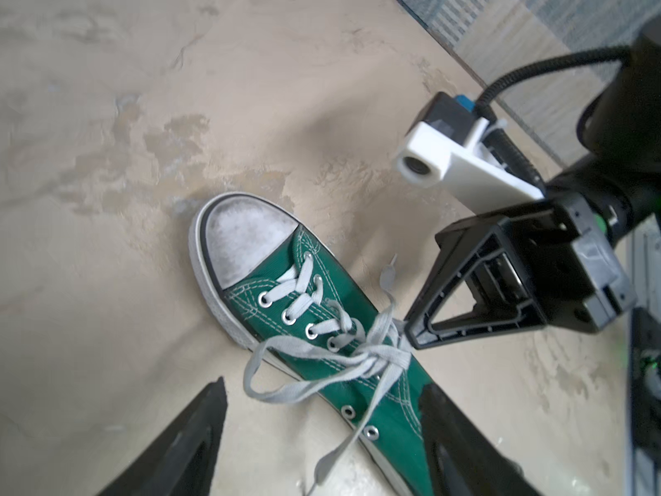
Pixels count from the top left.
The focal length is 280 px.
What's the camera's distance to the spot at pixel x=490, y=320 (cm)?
Somewhere near 17.7 cm.
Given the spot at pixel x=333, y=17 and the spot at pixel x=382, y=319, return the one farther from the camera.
The spot at pixel x=333, y=17 is further.
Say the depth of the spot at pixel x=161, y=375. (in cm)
Somewhere near 17.1 cm.
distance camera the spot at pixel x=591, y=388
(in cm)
It's 31.7 cm away.
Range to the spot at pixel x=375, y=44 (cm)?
It's about 41.6 cm away.
